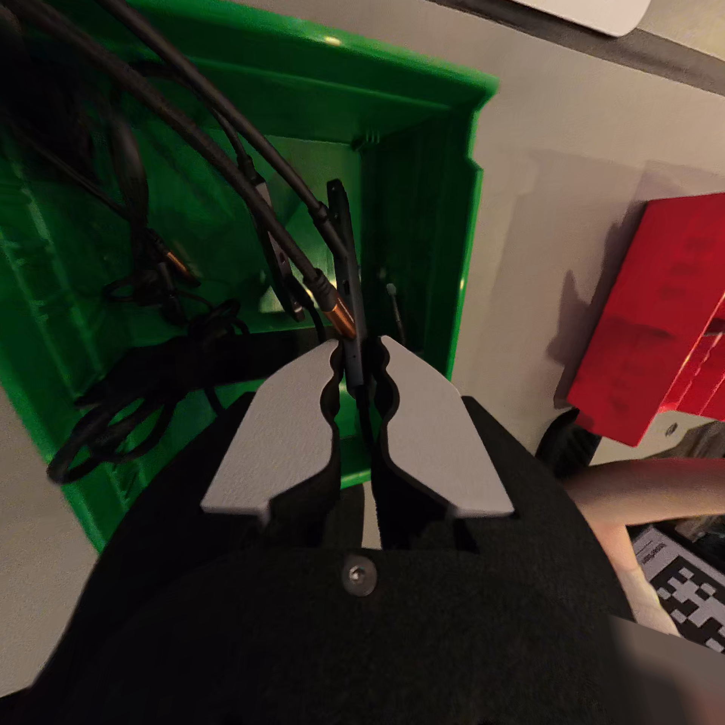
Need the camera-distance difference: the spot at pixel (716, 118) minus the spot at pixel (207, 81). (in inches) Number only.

9.8

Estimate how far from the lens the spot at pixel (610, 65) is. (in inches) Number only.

10.2

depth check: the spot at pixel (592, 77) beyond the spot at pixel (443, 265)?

Yes.

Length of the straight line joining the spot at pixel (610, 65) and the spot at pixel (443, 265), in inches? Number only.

10.4

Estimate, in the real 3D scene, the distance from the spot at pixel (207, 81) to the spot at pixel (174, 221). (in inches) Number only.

5.6

